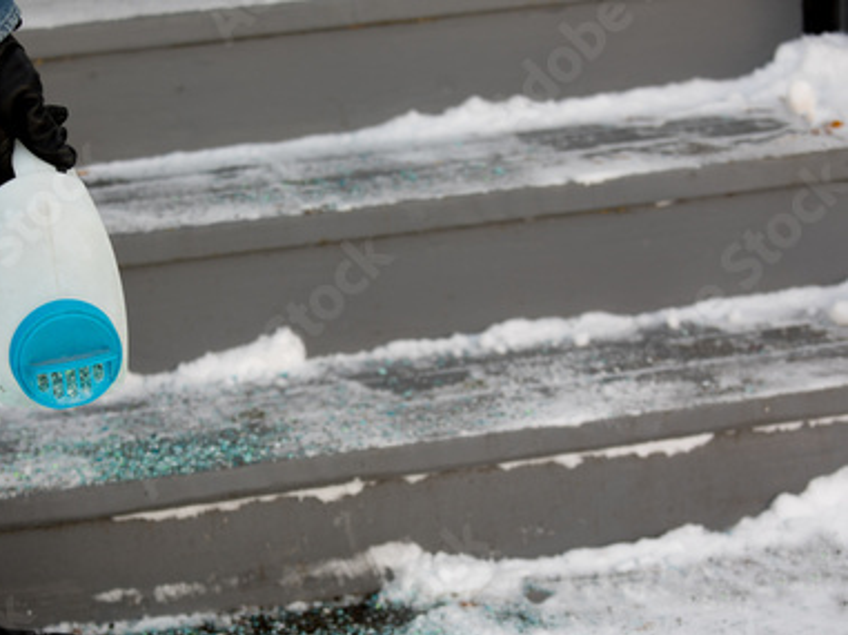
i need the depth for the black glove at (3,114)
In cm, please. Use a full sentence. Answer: Seen from the camera, the black glove at (3,114) lies at a depth of 175.4 centimetres.
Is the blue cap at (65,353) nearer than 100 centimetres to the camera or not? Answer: Nope.
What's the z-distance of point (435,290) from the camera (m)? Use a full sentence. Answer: Relative to the camera, point (435,290) sits at a depth of 2.417 metres.
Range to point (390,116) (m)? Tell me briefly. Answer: The camera sees point (390,116) at a depth of 2.656 metres.
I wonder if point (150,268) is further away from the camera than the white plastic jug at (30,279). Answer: Yep.
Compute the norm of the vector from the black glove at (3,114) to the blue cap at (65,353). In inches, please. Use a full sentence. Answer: The blue cap at (65,353) lies at a distance from the black glove at (3,114) of about 9.1 inches.
